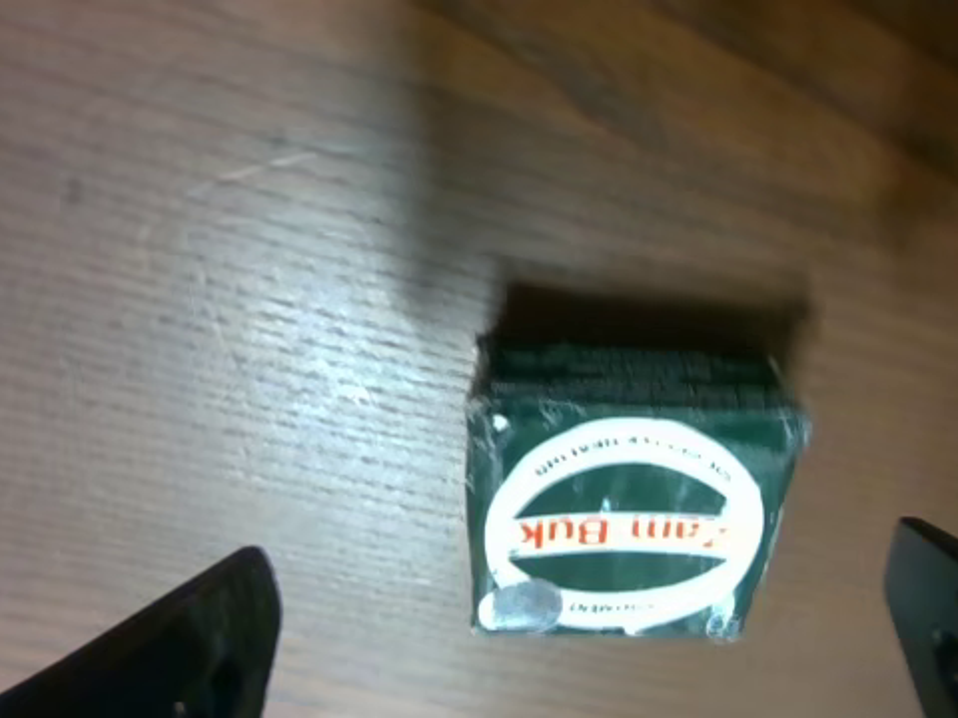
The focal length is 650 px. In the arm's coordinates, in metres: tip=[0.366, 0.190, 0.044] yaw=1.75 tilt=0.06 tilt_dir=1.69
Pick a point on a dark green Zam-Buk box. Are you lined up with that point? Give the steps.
Dark green Zam-Buk box: at (639, 427)
Spot straight below the gripper: (555, 485)
Gap right in the image ≈ 0.014 m
Gap up in the image ≈ 0.012 m
Image right, in the arm's axes = (cos(yaw), sin(yaw)) = (cos(1.75), sin(1.75)) = (-0.178, 0.984)
Image up, in the arm's axes = (-sin(yaw), cos(yaw)) = (-0.984, -0.178)
Move = gap right * image right + gap up * image up = 0.014 * (-0.178, 0.984) + 0.012 * (-0.984, -0.178) = (-0.014, 0.012) m
Target = tip + move = (0.366, 0.190) + (-0.014, 0.012) = (0.352, 0.202) m
Length of the move = sqrt((-0.014)^2 + 0.012^2) = 0.018 m
Lined up (within 0.02 m)? 0.018 < 0.02, so yes
